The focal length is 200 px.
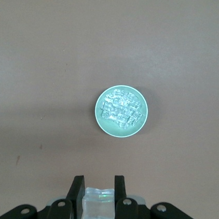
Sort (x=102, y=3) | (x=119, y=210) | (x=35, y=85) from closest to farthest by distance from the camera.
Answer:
(x=119, y=210) < (x=102, y=3) < (x=35, y=85)

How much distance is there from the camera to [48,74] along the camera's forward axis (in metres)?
0.56

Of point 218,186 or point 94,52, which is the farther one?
point 218,186

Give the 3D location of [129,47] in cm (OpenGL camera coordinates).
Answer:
(5.2, 16.7, -53.9)

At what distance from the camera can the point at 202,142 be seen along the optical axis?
56.5cm

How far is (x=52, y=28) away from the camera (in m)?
0.54

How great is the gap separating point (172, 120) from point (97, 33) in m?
0.31

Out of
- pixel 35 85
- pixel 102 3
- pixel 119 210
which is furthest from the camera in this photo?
pixel 35 85

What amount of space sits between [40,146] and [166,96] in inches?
15.36

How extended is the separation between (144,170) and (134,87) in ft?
0.80

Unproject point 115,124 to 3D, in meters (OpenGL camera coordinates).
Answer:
(0.016, -0.040, -0.546)

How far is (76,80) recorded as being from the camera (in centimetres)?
55.8

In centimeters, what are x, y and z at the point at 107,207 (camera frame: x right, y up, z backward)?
(-0.2, -7.1, -14.4)

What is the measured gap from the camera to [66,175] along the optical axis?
0.60 meters

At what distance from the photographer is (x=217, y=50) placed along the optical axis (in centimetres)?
52.8

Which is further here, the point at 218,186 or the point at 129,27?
the point at 218,186

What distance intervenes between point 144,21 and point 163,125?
0.28 metres

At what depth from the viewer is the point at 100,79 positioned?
0.55m

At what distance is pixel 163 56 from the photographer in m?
0.54

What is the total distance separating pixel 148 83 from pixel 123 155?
21.6cm

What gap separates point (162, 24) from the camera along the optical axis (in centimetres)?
52.6

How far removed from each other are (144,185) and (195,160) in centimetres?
16.7

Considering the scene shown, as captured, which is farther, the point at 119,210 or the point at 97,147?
the point at 97,147
